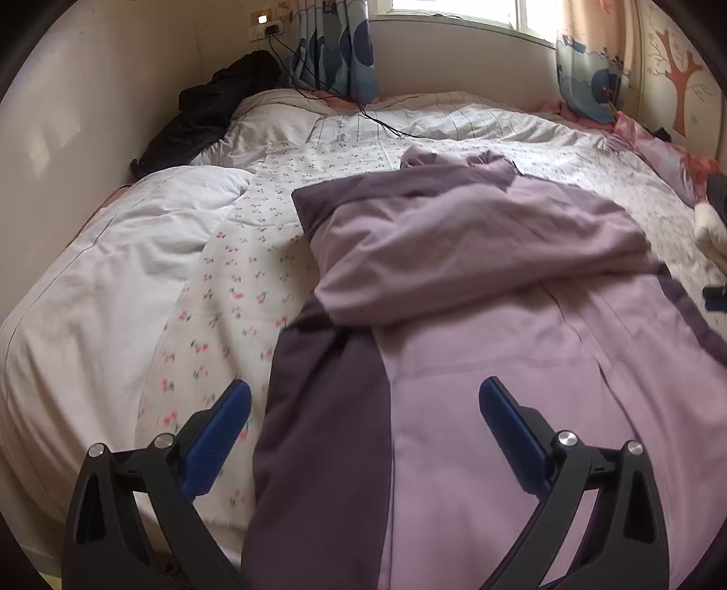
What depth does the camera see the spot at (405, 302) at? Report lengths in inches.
8.2
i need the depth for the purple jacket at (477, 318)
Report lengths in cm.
20.6
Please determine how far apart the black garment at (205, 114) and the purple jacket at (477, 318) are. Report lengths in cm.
78.8
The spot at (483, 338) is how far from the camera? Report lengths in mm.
195
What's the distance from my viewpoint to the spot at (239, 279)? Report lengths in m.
0.303
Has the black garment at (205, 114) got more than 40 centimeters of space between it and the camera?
yes
